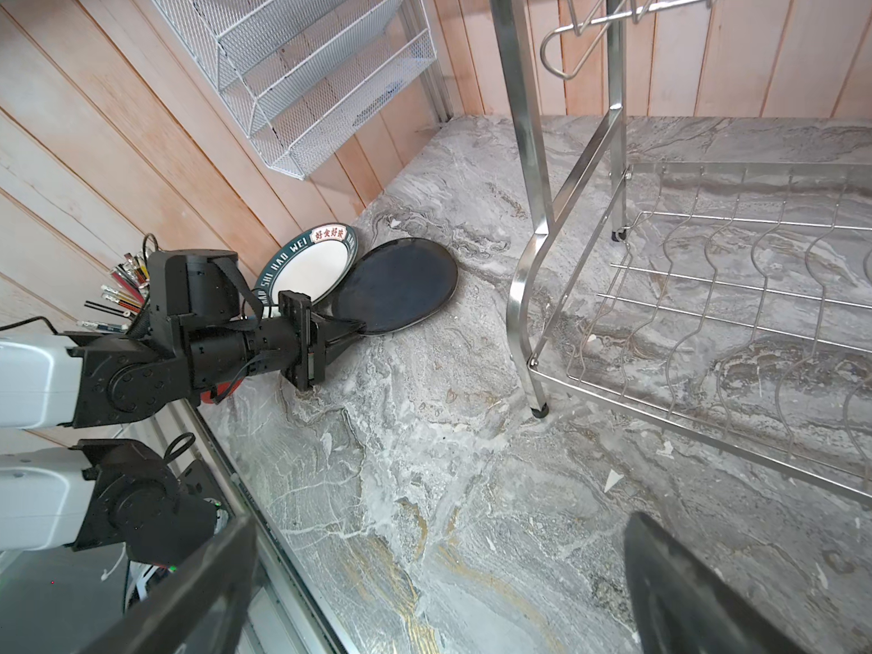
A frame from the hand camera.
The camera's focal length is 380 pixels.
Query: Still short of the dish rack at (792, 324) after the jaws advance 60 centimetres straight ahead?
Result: nope
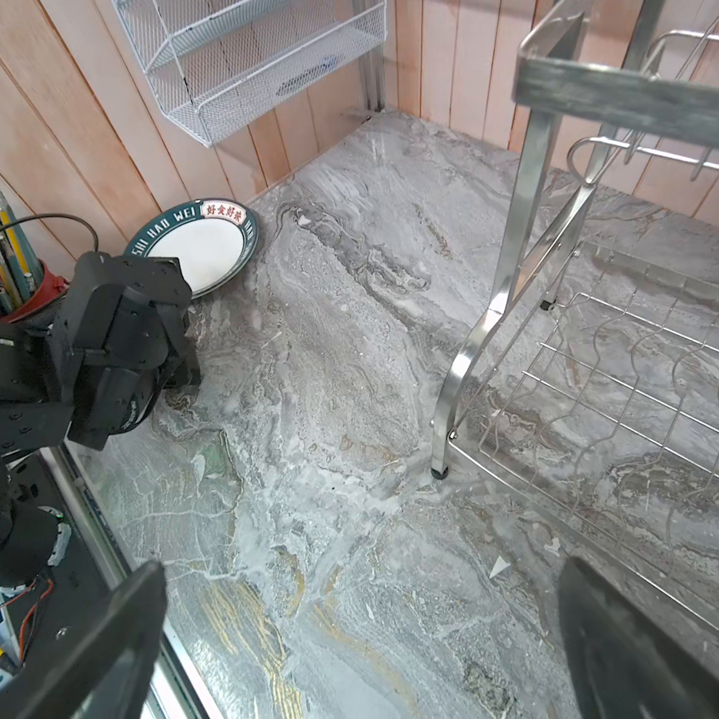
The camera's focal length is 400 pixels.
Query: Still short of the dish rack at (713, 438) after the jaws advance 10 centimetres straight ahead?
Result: yep
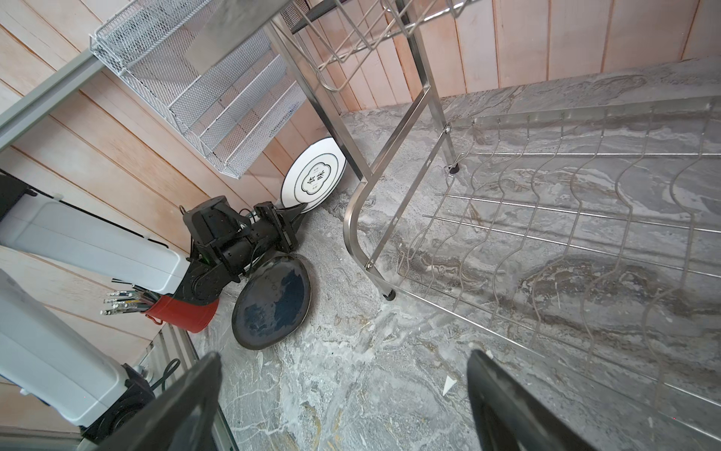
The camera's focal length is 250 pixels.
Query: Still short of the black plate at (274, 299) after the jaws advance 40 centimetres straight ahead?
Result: nope
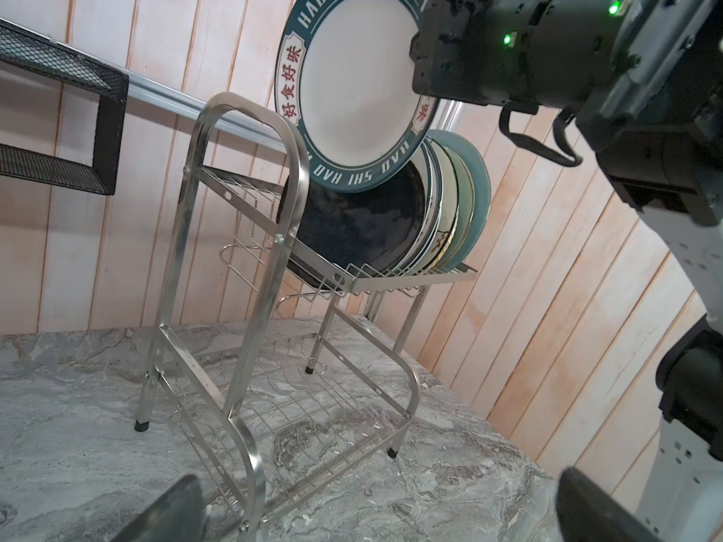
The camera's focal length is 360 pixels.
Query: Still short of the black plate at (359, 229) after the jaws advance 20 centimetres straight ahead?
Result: yep
